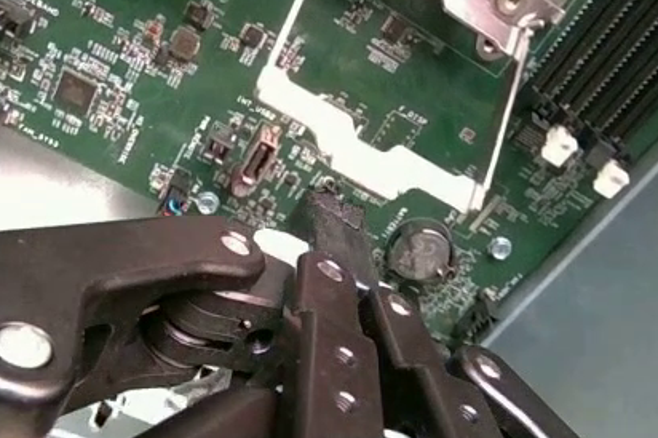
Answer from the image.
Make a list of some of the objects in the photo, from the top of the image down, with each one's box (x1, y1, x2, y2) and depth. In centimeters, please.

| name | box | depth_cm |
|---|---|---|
| square black chip | [240, 24, 267, 50] | 18.1 |
| square black chip | [53, 69, 97, 117] | 19.3 |
| black plastic connector | [449, 291, 500, 348] | 22.6 |

